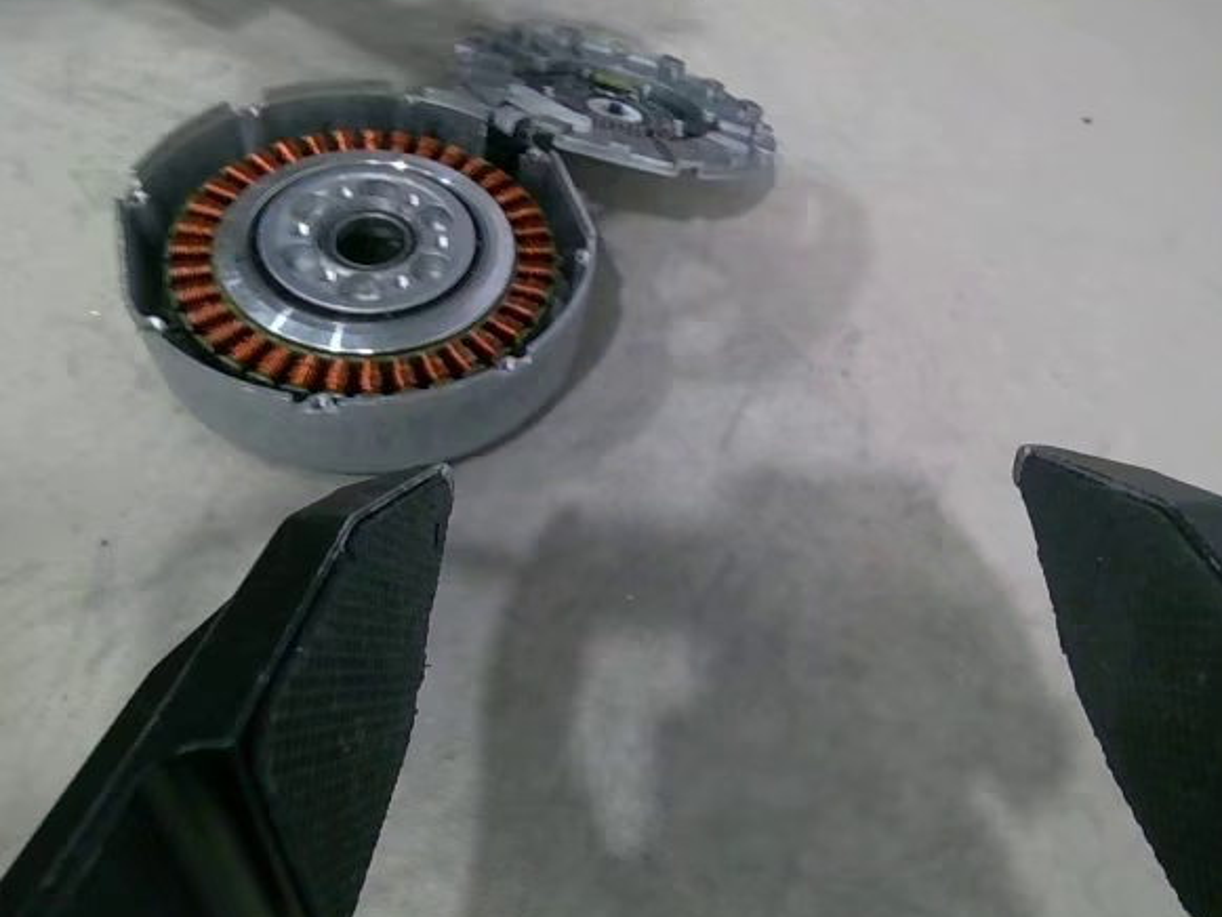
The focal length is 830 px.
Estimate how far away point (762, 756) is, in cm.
15.3
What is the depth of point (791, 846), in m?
0.145
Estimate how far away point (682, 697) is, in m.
0.156
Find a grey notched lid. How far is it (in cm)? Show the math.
Location: (615, 106)
Opposite edges: (458, 56), (775, 150)
Apparent size = sqrt((775 - 458)**2 + (150 - 56)**2) = 331 px
Actual size ~ 9.2 cm
Distance = focal length * actual size / apparent size = 830 * 9.2 / 331 = 23.1 cm
